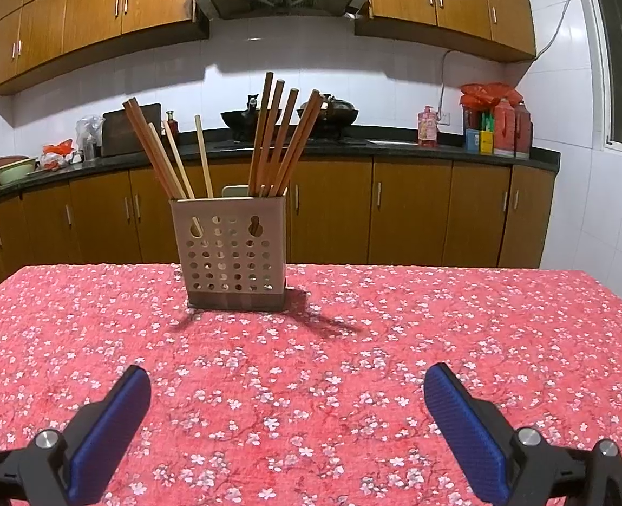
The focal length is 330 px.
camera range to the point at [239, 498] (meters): 0.18
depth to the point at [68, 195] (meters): 1.37
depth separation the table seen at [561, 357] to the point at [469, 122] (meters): 1.60
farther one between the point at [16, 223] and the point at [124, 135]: point at [124, 135]
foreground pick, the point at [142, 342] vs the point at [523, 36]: point at [142, 342]
